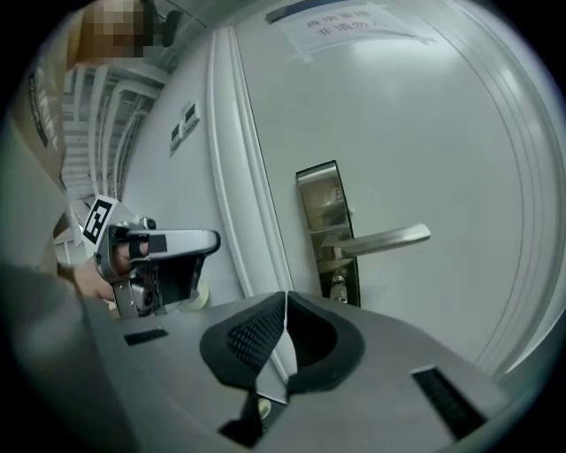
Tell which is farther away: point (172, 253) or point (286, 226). Point (286, 226) is the farther one.
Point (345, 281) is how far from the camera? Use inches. It's about 8.2 inches away.
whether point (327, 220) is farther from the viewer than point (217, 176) No.
